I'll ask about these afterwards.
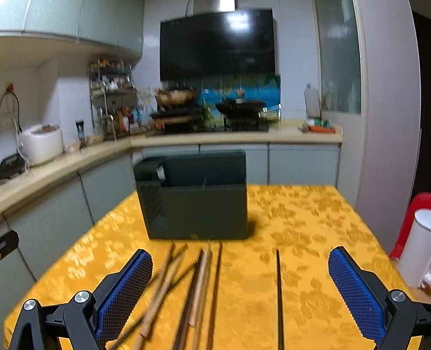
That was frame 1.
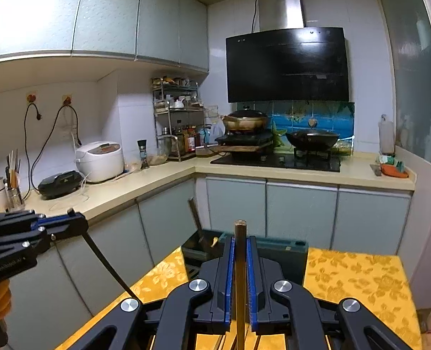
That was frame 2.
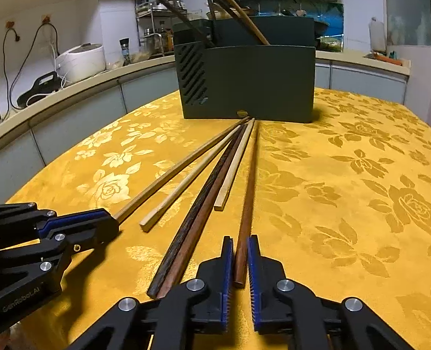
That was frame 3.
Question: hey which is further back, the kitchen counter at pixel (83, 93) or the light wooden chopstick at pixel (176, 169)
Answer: The kitchen counter.

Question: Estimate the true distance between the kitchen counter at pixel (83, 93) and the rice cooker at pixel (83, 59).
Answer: 39.0 centimeters.

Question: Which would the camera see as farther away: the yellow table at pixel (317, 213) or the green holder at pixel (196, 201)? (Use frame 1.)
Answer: The yellow table.

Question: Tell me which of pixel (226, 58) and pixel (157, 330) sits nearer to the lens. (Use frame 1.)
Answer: Pixel (157, 330).

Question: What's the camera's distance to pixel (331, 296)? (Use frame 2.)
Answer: 37.0 centimeters.

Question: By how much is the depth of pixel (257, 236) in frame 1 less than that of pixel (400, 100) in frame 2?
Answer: 50.5 centimeters.

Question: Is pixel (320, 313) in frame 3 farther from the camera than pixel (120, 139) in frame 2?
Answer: No.

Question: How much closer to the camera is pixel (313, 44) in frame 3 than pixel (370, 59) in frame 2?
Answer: 78.7 centimeters.

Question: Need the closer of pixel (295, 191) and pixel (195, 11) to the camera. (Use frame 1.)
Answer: Pixel (295, 191).

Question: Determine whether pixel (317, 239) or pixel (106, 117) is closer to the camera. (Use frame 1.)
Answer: Pixel (317, 239).

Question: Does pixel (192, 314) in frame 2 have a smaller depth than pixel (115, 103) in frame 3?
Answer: Yes.

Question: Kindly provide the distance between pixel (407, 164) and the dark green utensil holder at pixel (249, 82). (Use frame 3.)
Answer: 23.6 centimeters.

